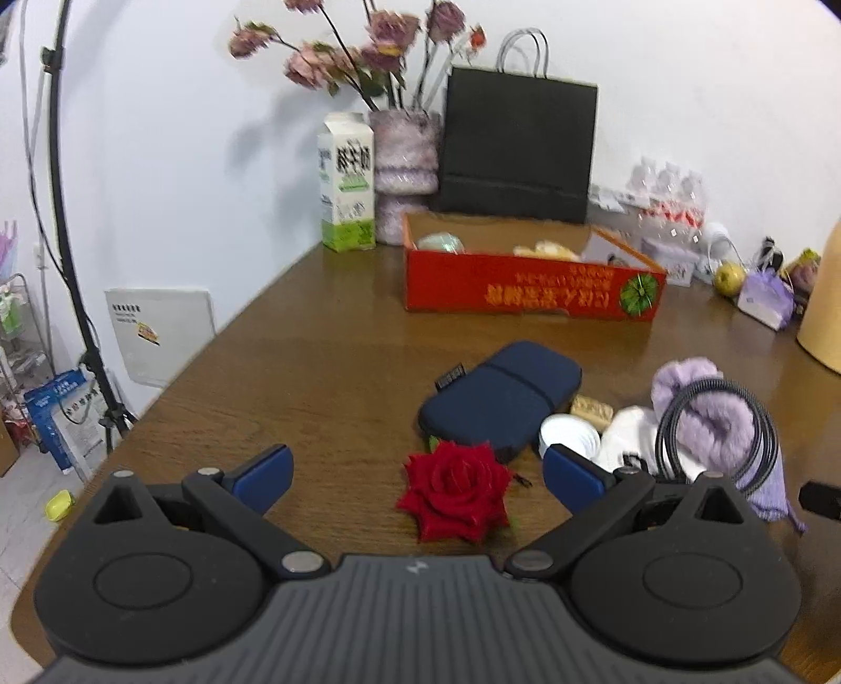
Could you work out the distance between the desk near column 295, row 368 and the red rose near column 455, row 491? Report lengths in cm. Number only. 19.4
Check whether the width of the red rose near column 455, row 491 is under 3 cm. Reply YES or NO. NO.
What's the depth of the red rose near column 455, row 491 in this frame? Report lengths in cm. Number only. 18.2
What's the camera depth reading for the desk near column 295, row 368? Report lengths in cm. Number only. 32.2
